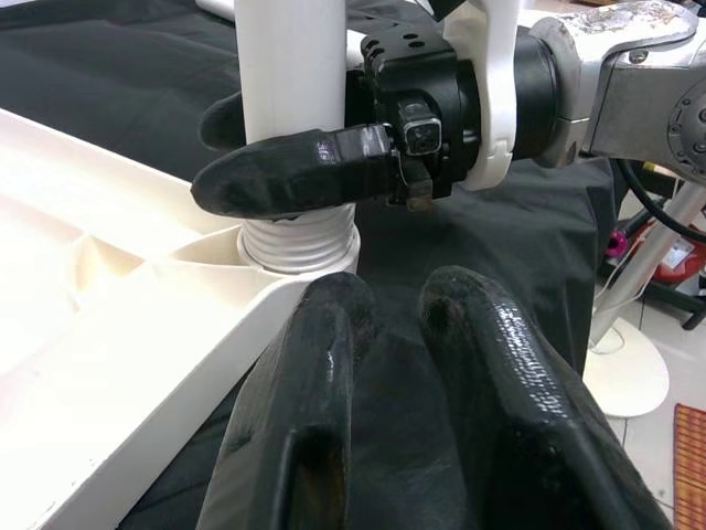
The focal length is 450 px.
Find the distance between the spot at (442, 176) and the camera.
16.8 centimeters
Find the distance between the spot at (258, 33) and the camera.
14.2 centimeters
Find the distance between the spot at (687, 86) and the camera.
16.2 centimeters
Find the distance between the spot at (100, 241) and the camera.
20.2 centimeters
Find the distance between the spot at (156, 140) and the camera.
28.2 centimeters
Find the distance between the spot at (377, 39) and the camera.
17.8 centimeters
